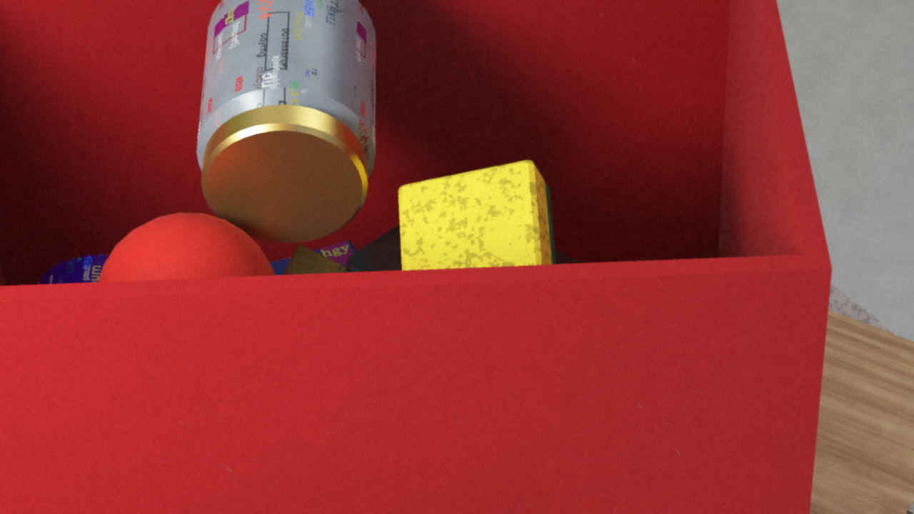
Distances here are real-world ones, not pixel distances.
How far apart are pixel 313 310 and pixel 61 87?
299 mm

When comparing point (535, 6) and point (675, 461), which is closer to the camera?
point (675, 461)

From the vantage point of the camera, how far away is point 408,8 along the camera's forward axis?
0.973 m

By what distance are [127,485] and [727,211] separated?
347 mm

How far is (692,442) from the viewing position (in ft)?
2.626

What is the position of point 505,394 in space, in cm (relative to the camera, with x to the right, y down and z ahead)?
(1.8, 5.1, 78.3)

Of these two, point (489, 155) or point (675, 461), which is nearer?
point (675, 461)

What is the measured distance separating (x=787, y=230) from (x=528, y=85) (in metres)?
0.237

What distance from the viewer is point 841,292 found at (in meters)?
1.058

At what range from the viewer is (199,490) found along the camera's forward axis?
32.15 inches

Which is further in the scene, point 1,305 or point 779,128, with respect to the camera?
point 779,128

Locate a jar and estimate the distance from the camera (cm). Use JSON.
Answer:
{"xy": [288, 116], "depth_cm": 84.1}

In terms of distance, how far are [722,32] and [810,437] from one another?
252 millimetres

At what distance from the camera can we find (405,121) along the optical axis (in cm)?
101.6

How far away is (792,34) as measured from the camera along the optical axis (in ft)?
9.278

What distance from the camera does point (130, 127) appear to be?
40.07 inches

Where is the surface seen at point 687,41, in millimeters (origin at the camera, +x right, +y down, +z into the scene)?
(107, -100, 986)

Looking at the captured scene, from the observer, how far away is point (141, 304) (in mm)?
752
